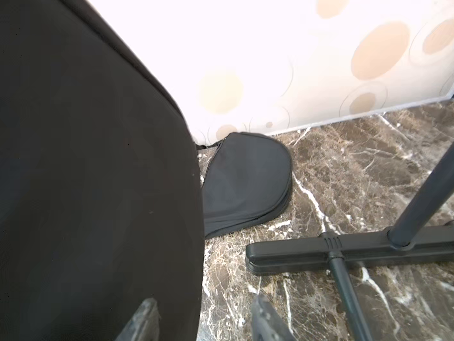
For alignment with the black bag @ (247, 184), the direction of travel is right.
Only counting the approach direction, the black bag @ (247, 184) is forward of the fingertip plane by three hundred two millimetres.
